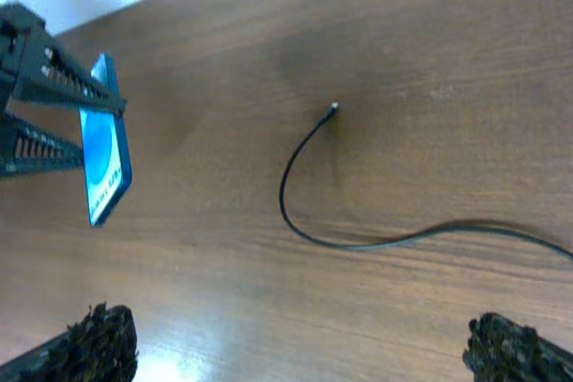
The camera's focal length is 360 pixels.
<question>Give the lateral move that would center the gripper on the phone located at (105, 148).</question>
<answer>left by 17.3 centimeters</answer>
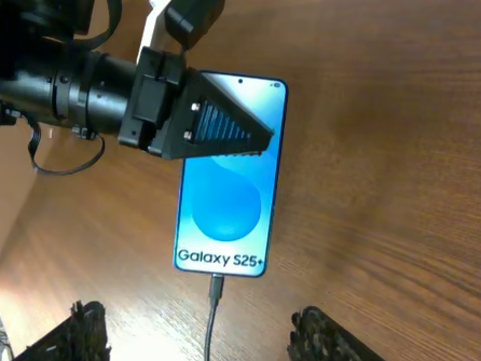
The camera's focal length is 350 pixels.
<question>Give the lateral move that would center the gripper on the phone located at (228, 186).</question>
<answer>right by 1.7 centimeters</answer>
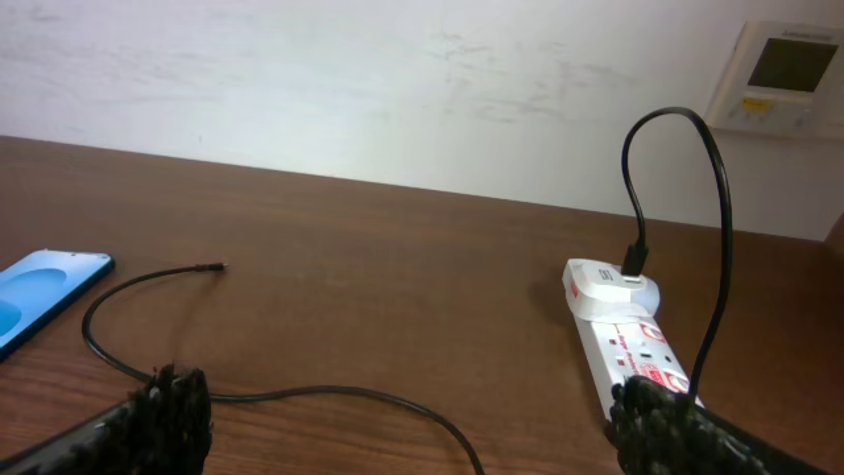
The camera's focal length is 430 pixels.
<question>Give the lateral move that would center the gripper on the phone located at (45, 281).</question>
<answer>left by 31.3 centimeters</answer>
